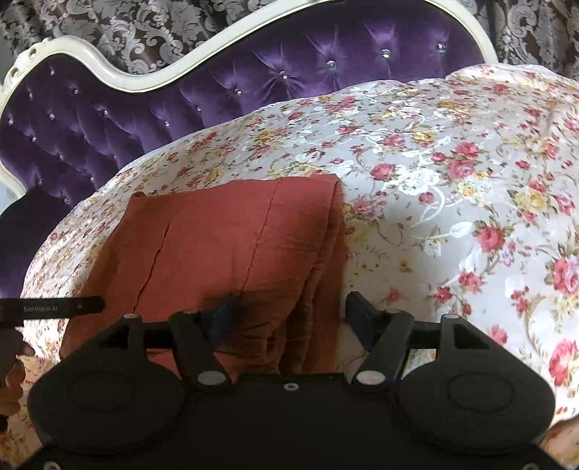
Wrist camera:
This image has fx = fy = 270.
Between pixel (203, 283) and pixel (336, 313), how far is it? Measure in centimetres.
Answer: Roughly 8.2cm.
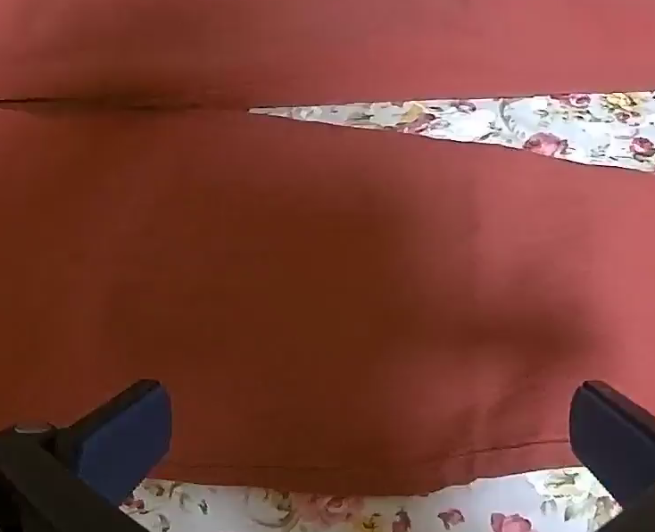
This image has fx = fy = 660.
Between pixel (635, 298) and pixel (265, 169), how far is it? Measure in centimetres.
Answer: Roughly 17.6cm.
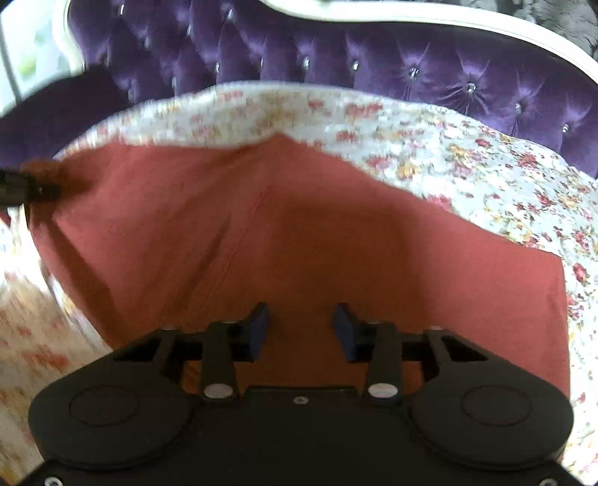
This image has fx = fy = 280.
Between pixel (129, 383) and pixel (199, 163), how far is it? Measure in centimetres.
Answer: Roughly 24.9cm.
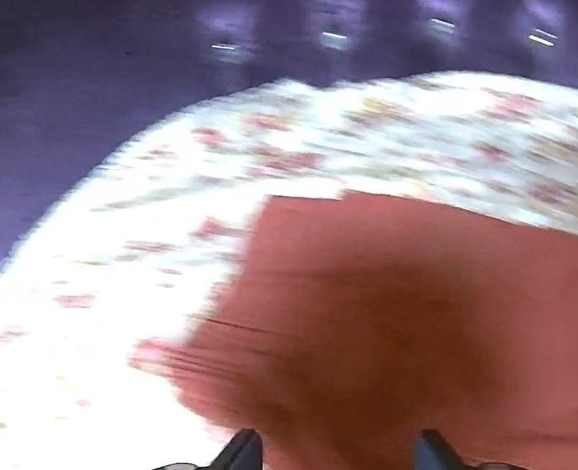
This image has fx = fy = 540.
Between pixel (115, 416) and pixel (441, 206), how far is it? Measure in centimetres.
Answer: Roughly 20.9cm.
